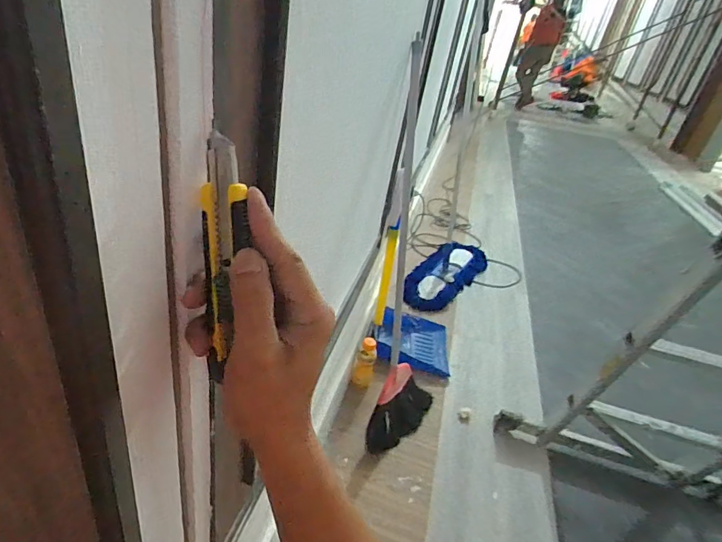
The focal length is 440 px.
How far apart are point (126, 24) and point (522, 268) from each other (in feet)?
8.907

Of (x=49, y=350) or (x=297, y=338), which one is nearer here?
(x=49, y=350)

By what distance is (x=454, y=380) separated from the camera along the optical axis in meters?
1.611

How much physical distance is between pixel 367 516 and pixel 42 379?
1.071 meters

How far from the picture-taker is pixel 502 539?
1142mm

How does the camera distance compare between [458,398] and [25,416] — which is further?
[458,398]

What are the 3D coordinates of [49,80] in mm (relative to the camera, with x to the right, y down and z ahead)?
(-106, -65, 139)

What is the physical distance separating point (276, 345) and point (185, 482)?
0.731 ft

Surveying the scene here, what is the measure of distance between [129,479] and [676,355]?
1.123 metres

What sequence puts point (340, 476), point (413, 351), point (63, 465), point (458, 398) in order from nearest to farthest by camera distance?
1. point (63, 465)
2. point (340, 476)
3. point (458, 398)
4. point (413, 351)

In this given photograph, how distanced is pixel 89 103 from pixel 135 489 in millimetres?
250

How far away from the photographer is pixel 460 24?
2.047 m

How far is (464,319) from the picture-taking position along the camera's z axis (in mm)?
1990

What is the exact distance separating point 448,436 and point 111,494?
4.050 ft

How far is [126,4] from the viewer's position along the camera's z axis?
0.175 metres

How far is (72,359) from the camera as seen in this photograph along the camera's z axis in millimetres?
197

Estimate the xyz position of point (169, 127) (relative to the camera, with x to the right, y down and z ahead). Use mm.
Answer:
(-106, -79, 232)

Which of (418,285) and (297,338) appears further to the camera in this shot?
(418,285)

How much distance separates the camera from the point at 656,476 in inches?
53.09

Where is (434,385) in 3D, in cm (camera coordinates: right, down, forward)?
(24.6, 39.7, 157.4)

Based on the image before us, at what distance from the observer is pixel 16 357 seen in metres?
0.167

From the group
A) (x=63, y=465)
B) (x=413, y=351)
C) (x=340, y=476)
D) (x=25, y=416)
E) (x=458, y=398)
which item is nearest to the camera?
(x=25, y=416)

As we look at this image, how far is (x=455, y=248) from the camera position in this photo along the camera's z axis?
7.833 ft
